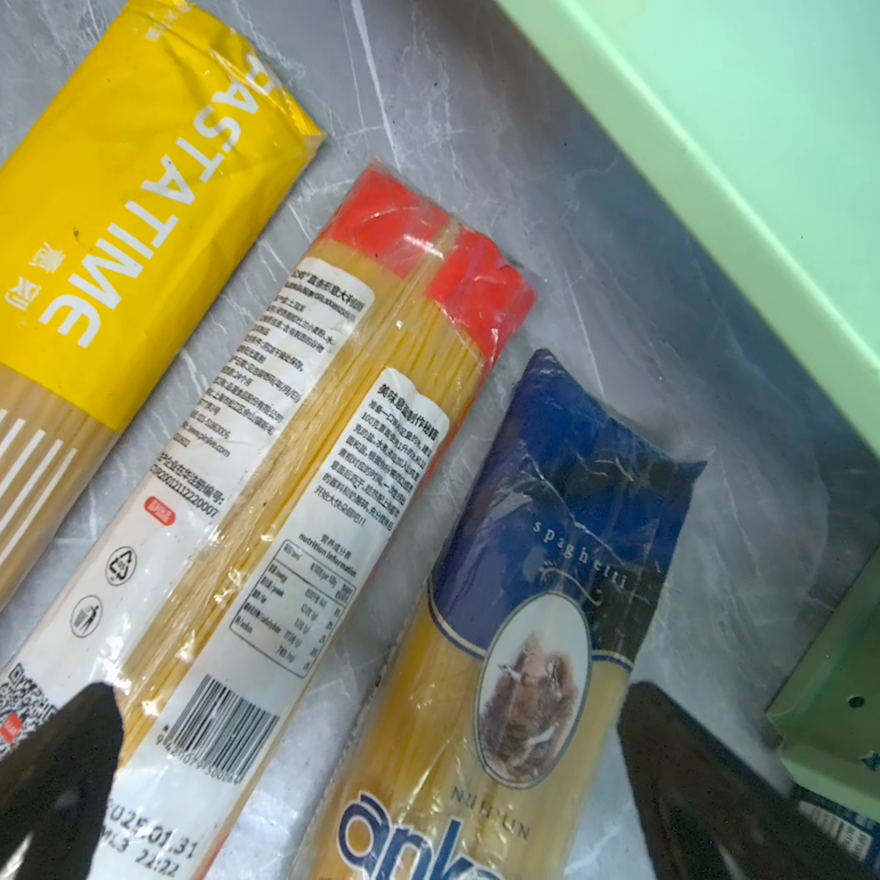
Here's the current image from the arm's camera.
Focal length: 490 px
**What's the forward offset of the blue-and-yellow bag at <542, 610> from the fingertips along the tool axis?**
5.8 centimetres.

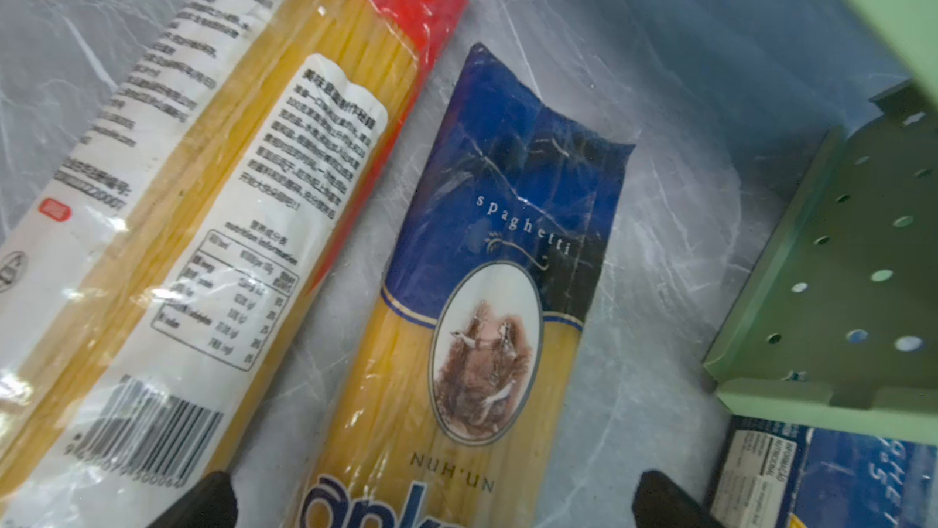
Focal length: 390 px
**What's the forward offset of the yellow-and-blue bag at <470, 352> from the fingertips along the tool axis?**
4.0 centimetres.

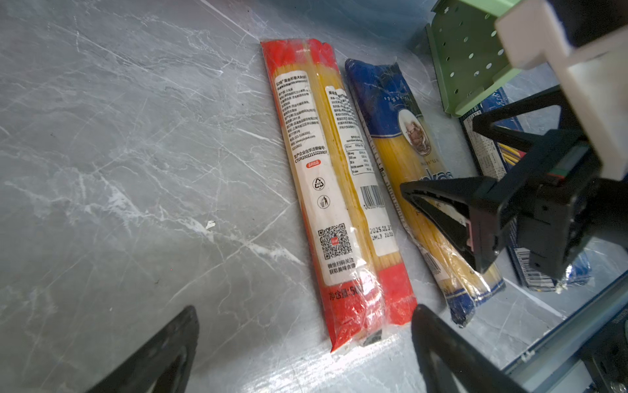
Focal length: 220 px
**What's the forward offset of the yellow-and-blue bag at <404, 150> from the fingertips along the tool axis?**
16.2 centimetres.

